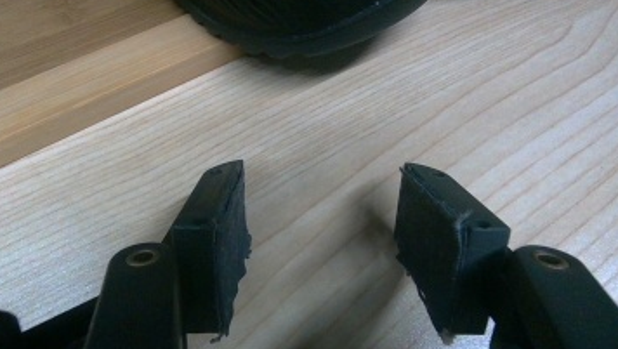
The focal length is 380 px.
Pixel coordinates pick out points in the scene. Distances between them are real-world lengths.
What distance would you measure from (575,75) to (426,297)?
4.63 inches

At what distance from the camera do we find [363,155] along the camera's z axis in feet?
0.403

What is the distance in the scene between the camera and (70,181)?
111mm

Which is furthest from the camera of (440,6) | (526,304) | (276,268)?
(440,6)

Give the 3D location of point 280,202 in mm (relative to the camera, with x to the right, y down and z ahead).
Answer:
(-9, 8, 113)

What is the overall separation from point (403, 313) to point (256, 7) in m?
0.095

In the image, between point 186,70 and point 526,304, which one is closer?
point 526,304

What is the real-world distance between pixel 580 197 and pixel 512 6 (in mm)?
89

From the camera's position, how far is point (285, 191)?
11.5 centimetres

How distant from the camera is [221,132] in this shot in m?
0.124

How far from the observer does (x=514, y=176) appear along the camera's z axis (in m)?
0.123

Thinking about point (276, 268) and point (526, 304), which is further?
point (276, 268)

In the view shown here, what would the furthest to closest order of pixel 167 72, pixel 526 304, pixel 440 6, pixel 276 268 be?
pixel 440 6
pixel 167 72
pixel 276 268
pixel 526 304

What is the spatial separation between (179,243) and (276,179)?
53 millimetres

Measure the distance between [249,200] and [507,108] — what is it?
96mm

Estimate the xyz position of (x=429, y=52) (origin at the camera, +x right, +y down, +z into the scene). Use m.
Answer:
(0.046, -0.046, 0.147)

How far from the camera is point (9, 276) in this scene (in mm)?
97

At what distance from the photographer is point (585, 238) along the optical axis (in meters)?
0.114

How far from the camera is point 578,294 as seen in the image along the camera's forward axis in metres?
0.060

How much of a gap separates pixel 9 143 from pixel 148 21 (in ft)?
0.211

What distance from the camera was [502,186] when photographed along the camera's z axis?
0.397 ft

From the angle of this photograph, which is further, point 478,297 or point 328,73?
point 328,73

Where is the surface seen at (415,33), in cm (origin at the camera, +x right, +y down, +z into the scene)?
(4.2, -5.5, 15.2)
